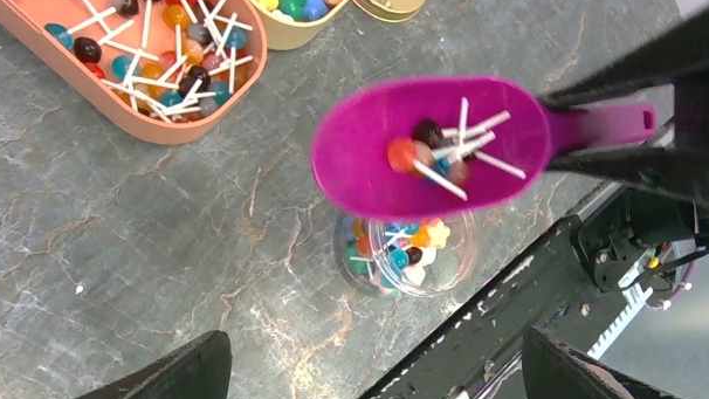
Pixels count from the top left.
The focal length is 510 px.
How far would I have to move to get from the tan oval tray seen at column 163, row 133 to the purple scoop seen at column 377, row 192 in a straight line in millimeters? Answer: 140mm
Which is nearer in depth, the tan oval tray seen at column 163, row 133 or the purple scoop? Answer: The purple scoop
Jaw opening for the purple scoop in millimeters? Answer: 61mm
